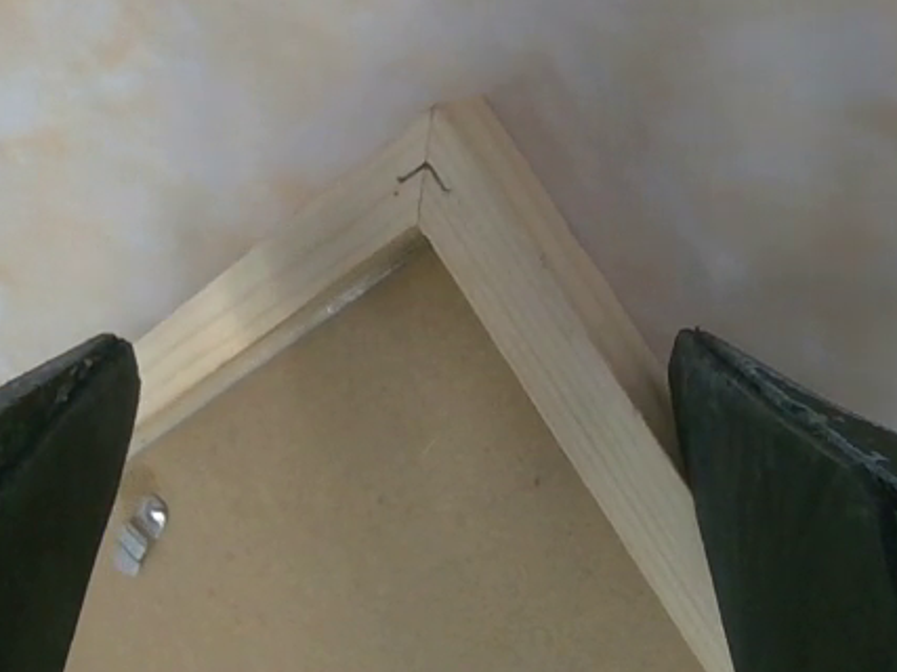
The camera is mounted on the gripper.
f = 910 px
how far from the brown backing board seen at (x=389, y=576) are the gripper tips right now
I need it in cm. 6.8
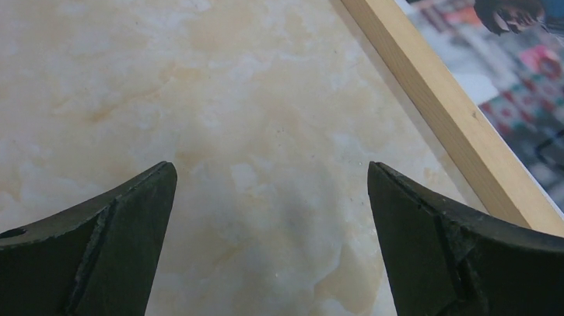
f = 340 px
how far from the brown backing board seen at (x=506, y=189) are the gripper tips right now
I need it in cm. 13.7
